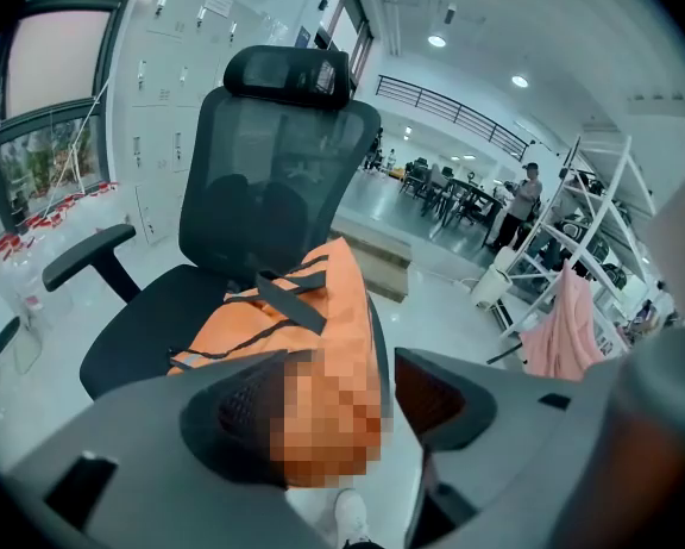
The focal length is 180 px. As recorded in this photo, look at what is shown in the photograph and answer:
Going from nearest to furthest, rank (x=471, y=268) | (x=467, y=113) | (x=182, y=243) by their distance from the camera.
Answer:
(x=182, y=243) < (x=471, y=268) < (x=467, y=113)

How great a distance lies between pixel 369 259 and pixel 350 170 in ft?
3.56

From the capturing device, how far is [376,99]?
436.1 centimetres

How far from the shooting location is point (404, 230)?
67.30 inches

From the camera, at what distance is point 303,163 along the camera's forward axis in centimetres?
39.5

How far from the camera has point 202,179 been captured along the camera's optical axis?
38.3cm

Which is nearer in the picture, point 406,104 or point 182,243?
point 182,243

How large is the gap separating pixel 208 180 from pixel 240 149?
122 millimetres

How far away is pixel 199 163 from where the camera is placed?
369mm

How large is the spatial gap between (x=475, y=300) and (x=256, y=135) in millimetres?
2070

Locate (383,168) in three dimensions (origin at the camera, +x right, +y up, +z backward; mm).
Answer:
(1298, 3352, -5076)

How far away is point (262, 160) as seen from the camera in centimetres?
38.6

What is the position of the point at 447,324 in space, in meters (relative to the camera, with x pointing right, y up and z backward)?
(0.827, -0.404, -1.282)

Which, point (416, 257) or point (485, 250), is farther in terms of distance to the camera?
point (485, 250)

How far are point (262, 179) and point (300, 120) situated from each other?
180 millimetres

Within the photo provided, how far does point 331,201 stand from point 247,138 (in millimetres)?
285

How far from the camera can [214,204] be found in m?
0.41

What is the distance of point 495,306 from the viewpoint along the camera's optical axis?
1.50 metres

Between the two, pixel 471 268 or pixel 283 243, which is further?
pixel 471 268

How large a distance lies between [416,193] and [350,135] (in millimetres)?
4050

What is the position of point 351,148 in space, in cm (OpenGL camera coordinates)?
(2.1, 31.2, -38.6)

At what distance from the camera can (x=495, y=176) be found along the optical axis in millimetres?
4683

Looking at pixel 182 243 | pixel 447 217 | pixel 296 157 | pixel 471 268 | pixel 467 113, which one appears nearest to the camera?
pixel 296 157
